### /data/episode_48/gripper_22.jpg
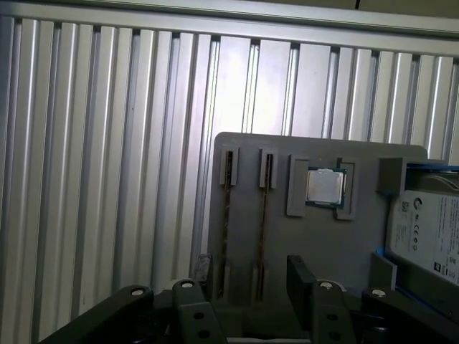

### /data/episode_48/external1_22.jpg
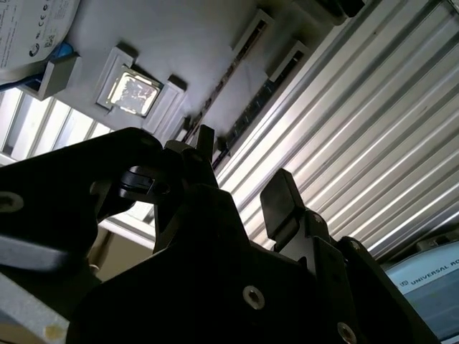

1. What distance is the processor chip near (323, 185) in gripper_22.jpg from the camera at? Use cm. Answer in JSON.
{"value_cm": 26.3}
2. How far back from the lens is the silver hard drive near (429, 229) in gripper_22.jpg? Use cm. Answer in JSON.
{"value_cm": 21.2}
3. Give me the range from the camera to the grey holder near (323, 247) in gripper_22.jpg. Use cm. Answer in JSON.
{"value_cm": 27.4}
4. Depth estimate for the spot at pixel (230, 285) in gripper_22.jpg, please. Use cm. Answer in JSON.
{"value_cm": 27.7}
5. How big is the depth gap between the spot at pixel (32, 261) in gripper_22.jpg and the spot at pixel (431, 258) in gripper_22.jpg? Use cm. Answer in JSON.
{"value_cm": 8.0}
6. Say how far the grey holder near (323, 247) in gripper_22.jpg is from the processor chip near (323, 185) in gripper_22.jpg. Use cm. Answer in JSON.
{"value_cm": 6.1}
